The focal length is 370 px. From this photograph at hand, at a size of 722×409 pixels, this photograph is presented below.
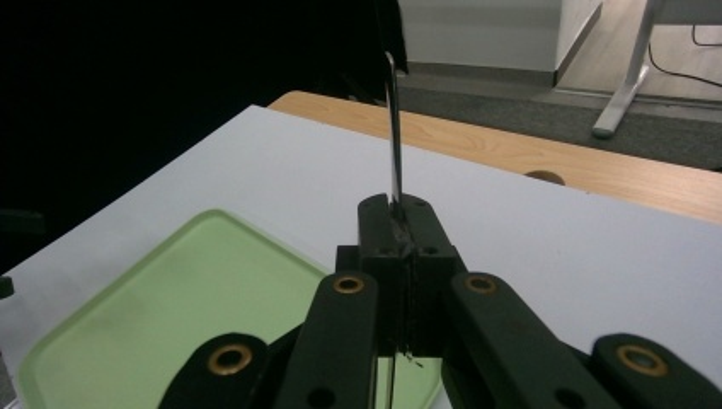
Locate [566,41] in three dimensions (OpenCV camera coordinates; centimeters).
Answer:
(90.4, -71.2, 161.3)

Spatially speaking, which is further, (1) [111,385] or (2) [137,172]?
(2) [137,172]

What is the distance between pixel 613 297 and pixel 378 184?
0.891ft

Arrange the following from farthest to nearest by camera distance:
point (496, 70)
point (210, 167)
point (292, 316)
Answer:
point (496, 70) → point (210, 167) → point (292, 316)

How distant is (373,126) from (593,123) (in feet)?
3.970

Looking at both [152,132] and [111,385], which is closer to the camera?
[111,385]

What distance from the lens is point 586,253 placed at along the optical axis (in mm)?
339

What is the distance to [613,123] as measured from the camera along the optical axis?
1333 mm

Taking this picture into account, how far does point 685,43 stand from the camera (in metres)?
1.655

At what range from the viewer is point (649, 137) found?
1306 millimetres

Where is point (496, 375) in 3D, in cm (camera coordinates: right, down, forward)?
(2.0, 2.5, 5.4)

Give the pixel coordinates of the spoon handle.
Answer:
[392, 128]

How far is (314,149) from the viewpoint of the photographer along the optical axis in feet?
1.859

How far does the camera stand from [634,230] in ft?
1.129

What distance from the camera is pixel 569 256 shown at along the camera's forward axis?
341mm

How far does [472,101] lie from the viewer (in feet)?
5.632

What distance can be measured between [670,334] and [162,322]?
46.1 centimetres

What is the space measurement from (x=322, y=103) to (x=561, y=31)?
51.65 inches
